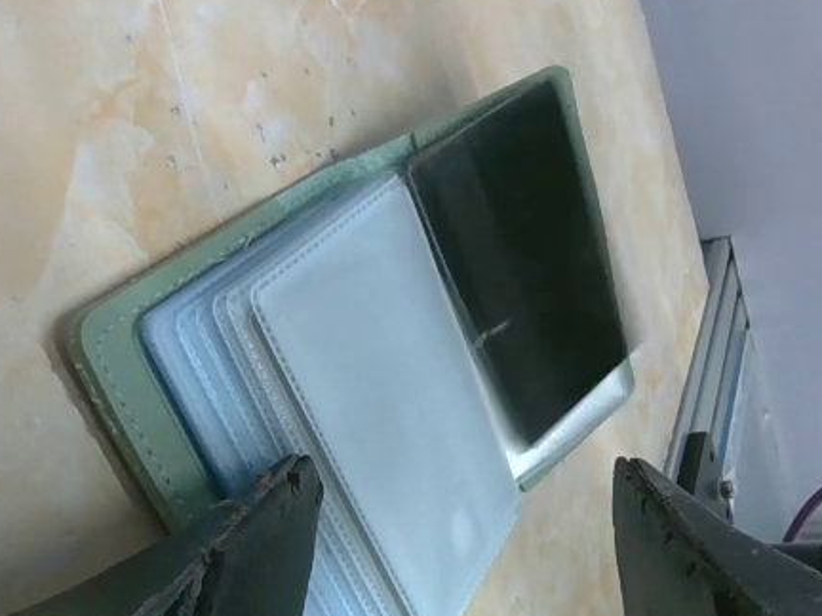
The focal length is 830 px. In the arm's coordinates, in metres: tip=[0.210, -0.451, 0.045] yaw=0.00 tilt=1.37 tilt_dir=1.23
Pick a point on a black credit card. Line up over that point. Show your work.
Black credit card: at (524, 257)
Going straight down, the gripper lands at: (360, 488)
Gap right in the image ≈ 0.048 m
Gap up in the image ≈ 0.065 m
Image right, in the arm's axes = (cos(yaw), sin(yaw)) = (cos(0.00), sin(0.00)) = (1.000, 0.000)
Image up, in the arm's axes = (-sin(yaw), cos(yaw)) = (0.000, 1.000)
Move = gap right × image right + gap up × image up = 0.048 × (1.000, 0.000) + 0.065 × (0.000, 1.000) = (0.048, 0.065) m
Goal = tip + move = (0.210, -0.451) + (0.048, 0.065) = (0.258, -0.386) m
Length of the move = √(0.048² + 0.065²) = 0.081 m
Already lined up (within 0.02 m)? 0.081 ≥ 0.02, so no
